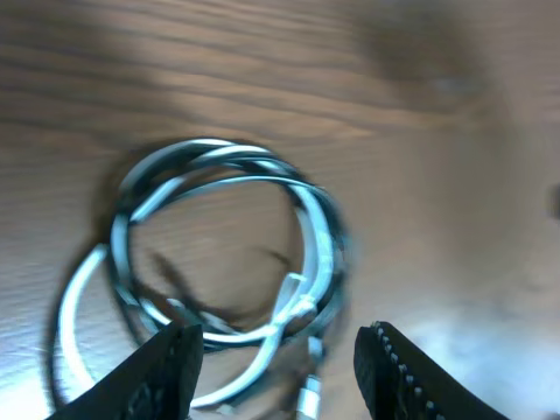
Distance from camera: which is greater, the spot at pixel [149, 245] or the spot at pixel [390, 36]?
The spot at pixel [390, 36] is the farther one.
In this picture, how far from the camera is the spot at pixel [204, 172], in cm?
22 cm, roughly.
The spot at pixel [371, 51] and the spot at pixel [110, 189]: which one is nearer to the camera?
The spot at pixel [110, 189].
